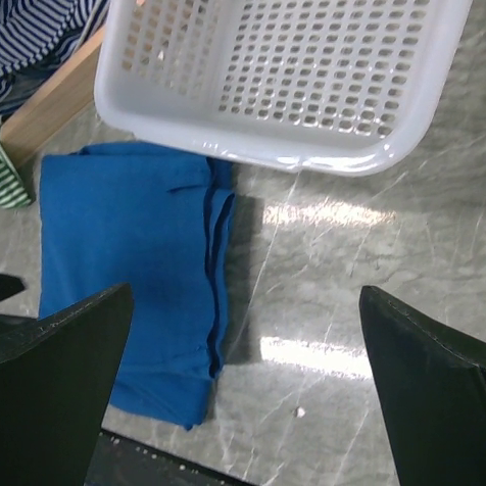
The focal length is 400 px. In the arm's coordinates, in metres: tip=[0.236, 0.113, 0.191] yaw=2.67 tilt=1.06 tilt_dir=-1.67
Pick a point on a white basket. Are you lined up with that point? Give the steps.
White basket: at (326, 86)
Going straight down, the gripper lands at: (386, 281)
Error right in the image ≈ -0.042 m
Error up in the image ≈ 0.158 m
Image right, in the arm's axes = (cos(yaw), sin(yaw)) = (cos(2.67), sin(2.67)) = (-0.891, 0.454)
Image up, in the arm's axes = (-sin(yaw), cos(yaw)) = (-0.454, -0.891)
Move = error right * image right + error up * image up = -0.042 * (-0.891, 0.454) + 0.158 * (-0.454, -0.891) = (-0.034, -0.160) m
Goal = tip + move = (0.236, 0.113) + (-0.034, -0.160) = (0.202, -0.047) m
Distance to move = sqrt((-0.034)^2 + (-0.160)^2) = 0.164 m
Lined up (within 0.02 m)? 0.164 >= 0.02, so no
